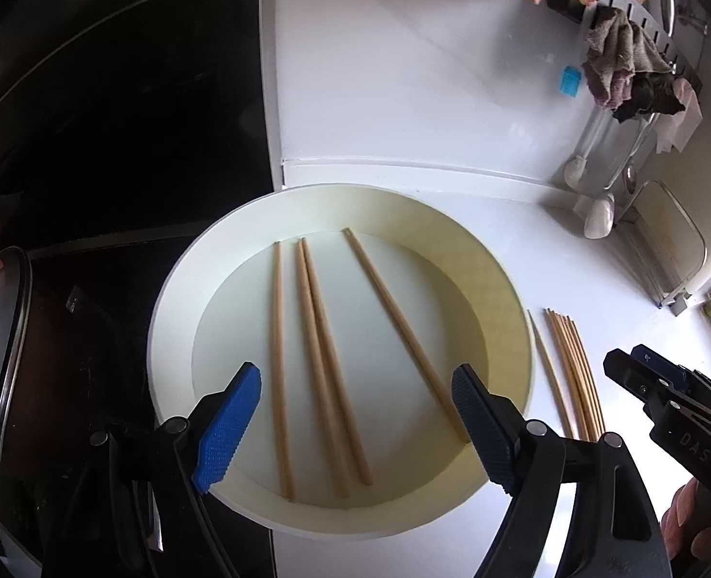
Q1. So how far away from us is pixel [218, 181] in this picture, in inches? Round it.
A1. 11

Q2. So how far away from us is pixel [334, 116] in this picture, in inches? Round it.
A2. 13

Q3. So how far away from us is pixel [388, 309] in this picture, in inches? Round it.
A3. 10

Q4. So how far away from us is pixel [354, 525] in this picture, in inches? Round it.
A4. 5

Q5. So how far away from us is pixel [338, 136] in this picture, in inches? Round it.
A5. 14

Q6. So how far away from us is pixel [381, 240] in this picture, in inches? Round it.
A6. 12

